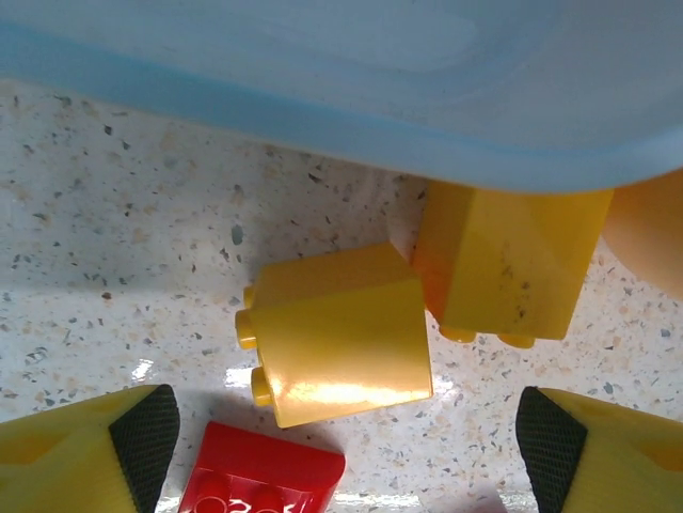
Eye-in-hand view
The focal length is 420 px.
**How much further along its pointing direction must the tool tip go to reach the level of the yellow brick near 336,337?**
That'd be 0.007 m.

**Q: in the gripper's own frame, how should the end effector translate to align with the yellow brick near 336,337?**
Just 0.002 m to the left and 0.015 m up.

